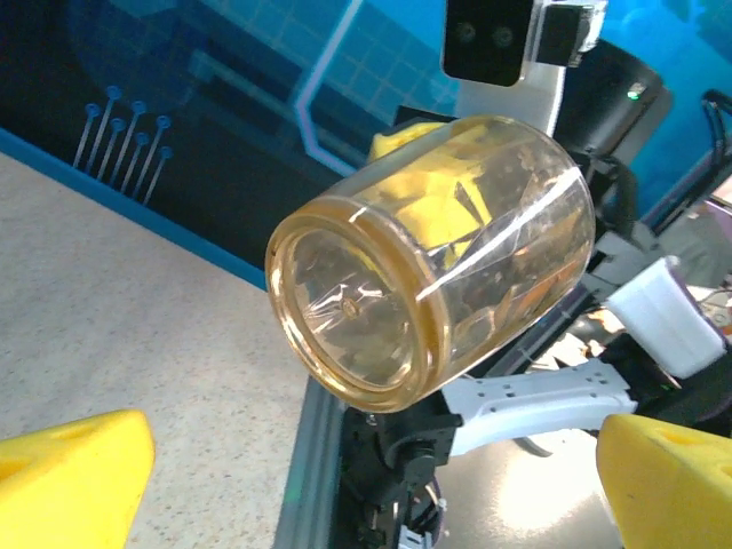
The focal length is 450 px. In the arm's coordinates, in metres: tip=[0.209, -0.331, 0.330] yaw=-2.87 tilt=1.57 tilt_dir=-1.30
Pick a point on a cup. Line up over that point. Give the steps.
Cup: pixel (435, 257)
Going straight down, the gripper lands: below the image
Error right in the image ≈ -0.005 m
Error up in the image ≈ 0.021 m
Image right, in the arm's axes = (cos(yaw), sin(yaw)) = (cos(-2.87), sin(-2.87)) = (-0.963, -0.268)
Image up, in the arm's axes = (-sin(yaw), cos(yaw)) = (0.268, -0.963)
Move = error right · image right + error up · image up = -0.005 · (-0.963, -0.268) + 0.021 · (0.268, -0.963) = (0.010, -0.019) m
Goal = tip + move = (0.209, -0.331) + (0.010, -0.019) = (0.219, -0.350) m
Distance to move = √(0.010² + (-0.019)²) = 0.021 m
Lined up before moving (within 0.02 m)? 0.021 ≥ 0.02, so no
